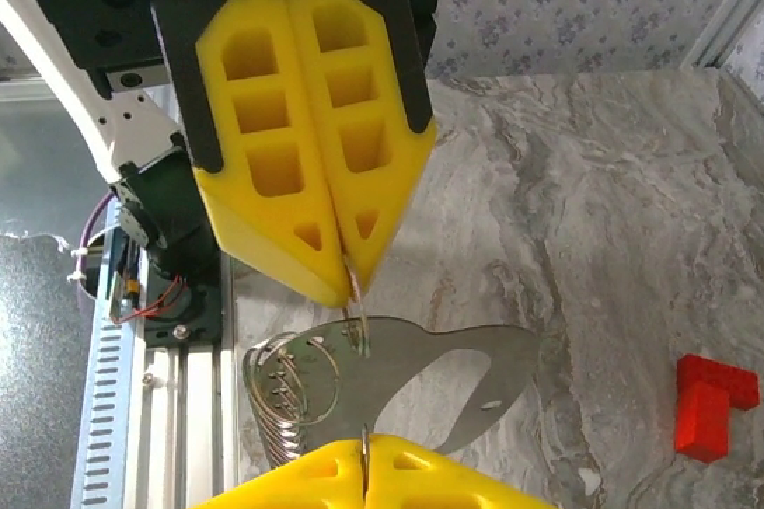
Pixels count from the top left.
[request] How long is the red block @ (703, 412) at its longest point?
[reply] Approximately 6.7cm.
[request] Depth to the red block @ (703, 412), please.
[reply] Approximately 47.0cm.
